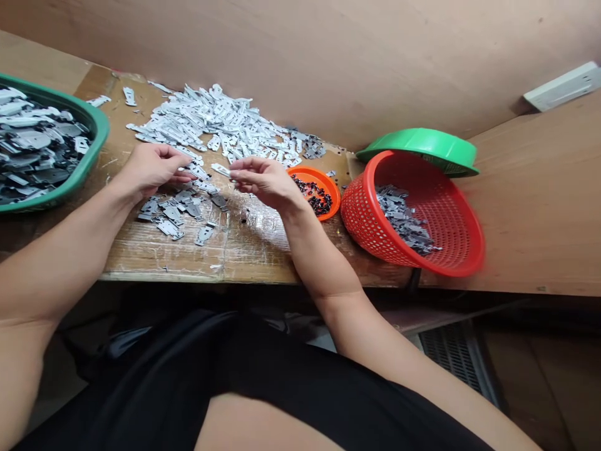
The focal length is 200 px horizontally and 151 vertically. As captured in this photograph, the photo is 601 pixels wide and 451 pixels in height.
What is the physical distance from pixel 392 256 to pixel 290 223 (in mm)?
277

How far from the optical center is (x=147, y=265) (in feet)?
0.936

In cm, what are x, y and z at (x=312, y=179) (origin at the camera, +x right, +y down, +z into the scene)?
(2.7, -16.0, 55.0)

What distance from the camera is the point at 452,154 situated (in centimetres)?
56.6

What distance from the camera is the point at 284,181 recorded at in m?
0.330

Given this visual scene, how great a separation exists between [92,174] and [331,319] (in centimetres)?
52.8

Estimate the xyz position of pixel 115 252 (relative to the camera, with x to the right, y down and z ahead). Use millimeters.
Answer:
(-297, 59, 264)

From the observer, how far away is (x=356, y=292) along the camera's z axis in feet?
1.246

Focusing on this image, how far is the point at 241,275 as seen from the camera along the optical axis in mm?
366

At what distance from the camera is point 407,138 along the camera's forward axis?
0.572 metres

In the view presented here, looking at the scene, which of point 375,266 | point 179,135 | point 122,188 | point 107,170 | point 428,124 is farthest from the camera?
point 428,124

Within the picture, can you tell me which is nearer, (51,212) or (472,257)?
(51,212)

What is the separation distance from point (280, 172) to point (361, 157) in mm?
471

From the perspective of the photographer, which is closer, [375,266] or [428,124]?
[375,266]

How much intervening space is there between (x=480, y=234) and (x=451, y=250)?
0.090 m

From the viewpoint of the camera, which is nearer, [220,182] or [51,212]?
[51,212]

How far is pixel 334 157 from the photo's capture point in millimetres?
684

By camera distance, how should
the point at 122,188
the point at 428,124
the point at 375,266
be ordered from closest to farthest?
the point at 122,188
the point at 375,266
the point at 428,124

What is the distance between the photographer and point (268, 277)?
0.397 meters

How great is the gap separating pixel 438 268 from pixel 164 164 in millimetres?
586

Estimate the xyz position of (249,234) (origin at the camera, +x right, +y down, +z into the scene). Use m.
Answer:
(-0.107, 0.026, 0.408)

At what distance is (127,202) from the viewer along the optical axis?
0.785 ft

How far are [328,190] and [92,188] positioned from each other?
0.519 metres
